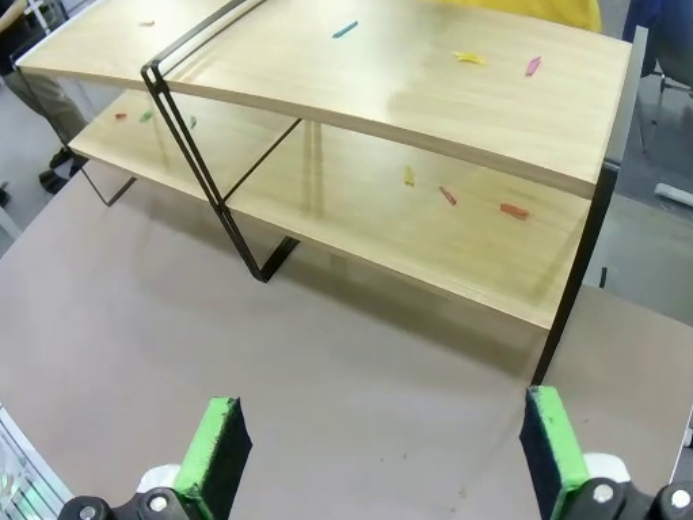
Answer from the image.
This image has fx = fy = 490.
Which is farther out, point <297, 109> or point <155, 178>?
I think point <155, 178>.

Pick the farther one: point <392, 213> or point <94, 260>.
Farther: point <94, 260>

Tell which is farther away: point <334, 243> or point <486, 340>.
Point <486, 340> is the more distant one.

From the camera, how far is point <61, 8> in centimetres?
About 361.0 cm.

